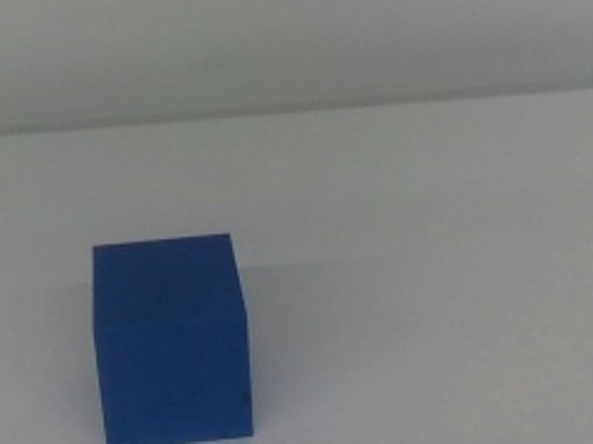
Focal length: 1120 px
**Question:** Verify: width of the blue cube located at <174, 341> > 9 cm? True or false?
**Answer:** false

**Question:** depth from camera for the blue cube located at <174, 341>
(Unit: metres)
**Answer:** around 0.354 m

